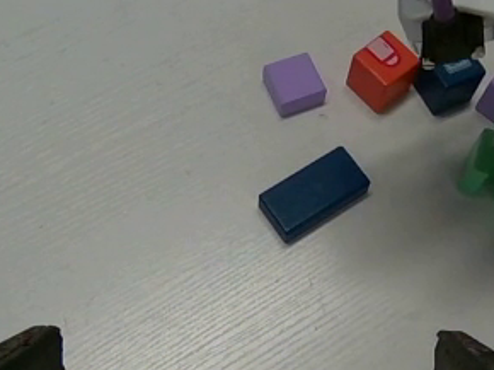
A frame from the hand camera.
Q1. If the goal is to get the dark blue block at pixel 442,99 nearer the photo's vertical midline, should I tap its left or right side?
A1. Right

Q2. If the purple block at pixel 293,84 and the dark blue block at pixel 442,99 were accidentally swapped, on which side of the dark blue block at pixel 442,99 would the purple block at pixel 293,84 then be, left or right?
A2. Right

